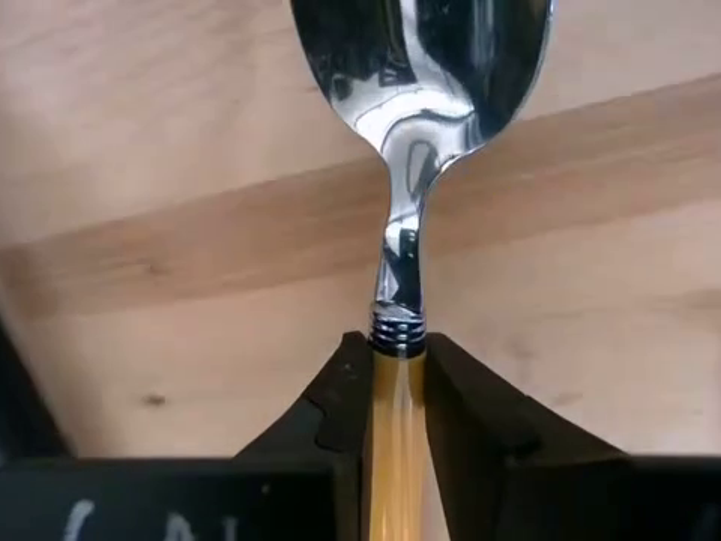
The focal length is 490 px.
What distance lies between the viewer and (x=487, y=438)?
6.2cm

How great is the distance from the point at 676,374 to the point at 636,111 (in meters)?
0.063

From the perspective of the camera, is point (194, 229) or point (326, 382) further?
point (194, 229)

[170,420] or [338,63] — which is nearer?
[338,63]

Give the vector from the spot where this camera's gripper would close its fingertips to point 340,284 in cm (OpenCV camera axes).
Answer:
(-1.2, -1.6, 0.8)

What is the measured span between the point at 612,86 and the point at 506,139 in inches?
0.85

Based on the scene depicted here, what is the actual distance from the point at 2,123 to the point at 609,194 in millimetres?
137

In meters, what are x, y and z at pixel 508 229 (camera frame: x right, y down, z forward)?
(0.033, -0.009, 0.109)

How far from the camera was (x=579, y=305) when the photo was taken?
0.114 meters

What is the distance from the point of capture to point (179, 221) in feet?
0.376

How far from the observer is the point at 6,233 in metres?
0.120

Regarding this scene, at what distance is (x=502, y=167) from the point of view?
10.4 centimetres

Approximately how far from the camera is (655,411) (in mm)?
122

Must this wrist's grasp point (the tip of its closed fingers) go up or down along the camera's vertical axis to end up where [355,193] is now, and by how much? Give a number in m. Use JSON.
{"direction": "up", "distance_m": 0.037}

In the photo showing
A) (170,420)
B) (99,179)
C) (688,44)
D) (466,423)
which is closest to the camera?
(466,423)

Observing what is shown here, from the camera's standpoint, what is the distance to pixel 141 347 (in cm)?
12.9

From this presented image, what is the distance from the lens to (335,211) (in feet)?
0.363

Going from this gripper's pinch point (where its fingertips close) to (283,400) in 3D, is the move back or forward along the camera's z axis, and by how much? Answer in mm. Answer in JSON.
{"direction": "forward", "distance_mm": 21}

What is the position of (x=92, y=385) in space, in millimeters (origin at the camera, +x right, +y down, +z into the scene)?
(-76, 33, 135)

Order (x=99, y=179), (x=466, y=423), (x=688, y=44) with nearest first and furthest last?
(x=466, y=423)
(x=688, y=44)
(x=99, y=179)

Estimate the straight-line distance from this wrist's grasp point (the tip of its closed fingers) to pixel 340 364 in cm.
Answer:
2.6

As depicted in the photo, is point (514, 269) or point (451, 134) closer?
point (451, 134)

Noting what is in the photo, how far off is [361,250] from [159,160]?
51 mm

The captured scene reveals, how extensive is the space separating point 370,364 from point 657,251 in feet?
0.228

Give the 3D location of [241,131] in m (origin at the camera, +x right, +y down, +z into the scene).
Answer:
(-0.026, -0.030, 0.106)

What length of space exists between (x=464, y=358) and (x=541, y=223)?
3.8 centimetres

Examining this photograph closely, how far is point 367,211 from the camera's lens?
0.360 ft
